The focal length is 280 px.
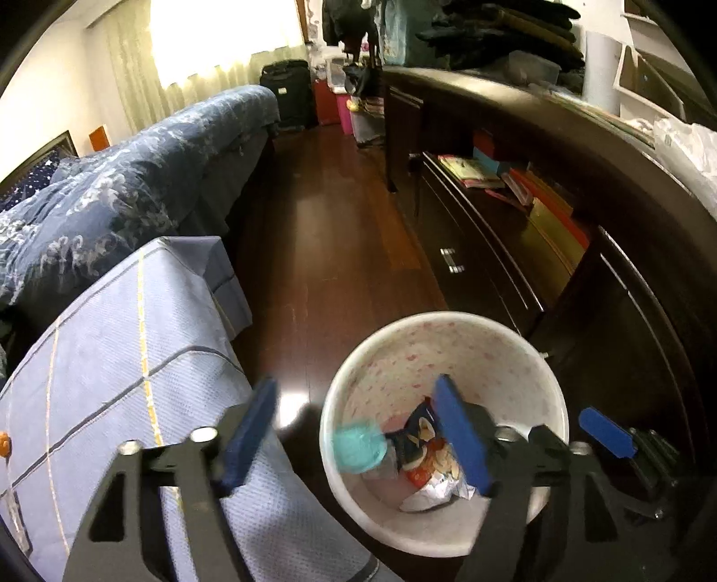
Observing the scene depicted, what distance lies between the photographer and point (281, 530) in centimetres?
9.3

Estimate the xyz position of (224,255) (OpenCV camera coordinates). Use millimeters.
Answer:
(-196, -79, 380)

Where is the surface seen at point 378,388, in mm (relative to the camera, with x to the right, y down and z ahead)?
(31, 97, 321)

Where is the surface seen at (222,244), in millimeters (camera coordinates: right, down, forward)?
(-193, -93, 365)

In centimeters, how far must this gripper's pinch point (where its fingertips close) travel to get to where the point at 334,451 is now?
9.5

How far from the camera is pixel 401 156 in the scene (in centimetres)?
90.7

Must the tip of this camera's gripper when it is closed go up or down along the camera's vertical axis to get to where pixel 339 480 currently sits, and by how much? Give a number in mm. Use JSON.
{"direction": "down", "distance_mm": 92}

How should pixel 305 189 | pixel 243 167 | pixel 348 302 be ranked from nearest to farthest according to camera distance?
pixel 348 302 < pixel 243 167 < pixel 305 189

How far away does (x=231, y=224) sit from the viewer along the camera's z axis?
100.6cm

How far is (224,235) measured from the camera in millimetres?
828

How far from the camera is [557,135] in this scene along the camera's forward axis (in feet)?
0.688

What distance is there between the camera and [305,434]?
600mm

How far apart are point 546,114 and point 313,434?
746 millimetres

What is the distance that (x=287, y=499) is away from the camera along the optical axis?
10.6cm

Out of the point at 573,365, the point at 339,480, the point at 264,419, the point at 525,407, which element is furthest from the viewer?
the point at 573,365

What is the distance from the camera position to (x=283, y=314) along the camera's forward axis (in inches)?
32.81

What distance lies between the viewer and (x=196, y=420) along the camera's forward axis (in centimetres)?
12.9

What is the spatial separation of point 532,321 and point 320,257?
77.7cm

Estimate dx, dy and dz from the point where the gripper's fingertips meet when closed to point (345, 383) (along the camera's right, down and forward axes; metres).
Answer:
(-0.006, 0.029, 0.096)

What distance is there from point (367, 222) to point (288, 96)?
5.888ft

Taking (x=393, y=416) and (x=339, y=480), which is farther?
(x=393, y=416)

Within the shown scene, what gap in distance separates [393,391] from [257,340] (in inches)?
21.10

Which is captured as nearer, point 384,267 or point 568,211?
point 568,211

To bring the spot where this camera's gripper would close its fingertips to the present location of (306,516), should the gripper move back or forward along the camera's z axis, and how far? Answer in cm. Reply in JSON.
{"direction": "back", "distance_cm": 2.9}

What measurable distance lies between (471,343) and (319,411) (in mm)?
470

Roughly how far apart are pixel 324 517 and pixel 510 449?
0.098 metres

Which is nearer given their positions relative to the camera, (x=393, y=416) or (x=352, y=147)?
(x=393, y=416)
